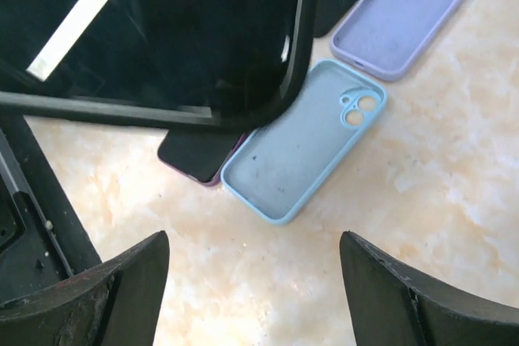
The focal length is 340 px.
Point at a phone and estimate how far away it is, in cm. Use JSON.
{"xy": [195, 153], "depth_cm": 31.3}
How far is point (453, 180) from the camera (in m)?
0.267
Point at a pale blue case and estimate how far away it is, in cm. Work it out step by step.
Pixel: (283, 162)
Edges: (247, 204), (359, 73)
Apparent span = √((359 - 247)² + (204 - 73)²) = 172 px
Physical span ≈ 15.2 cm
Depth = focal length × physical span / apparent span = 340 × 15.2 / 172 = 30.0 cm
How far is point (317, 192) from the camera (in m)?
0.287
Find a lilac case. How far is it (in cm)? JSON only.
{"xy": [388, 29], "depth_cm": 31.4}
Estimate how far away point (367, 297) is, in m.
0.112
